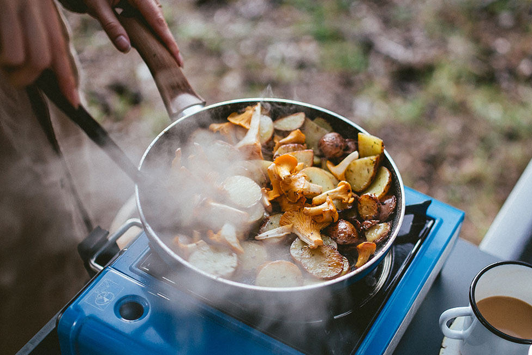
How long is the sliced potato at 318,259 in m? Answer: 0.053 m
How wide must the gripper open to fit around the pan rim at 276,289 in m? Answer: 0.221 m
hey which is further back, the pan rim at 276,289 or the chanterelle mushroom at 251,136 Answer: the chanterelle mushroom
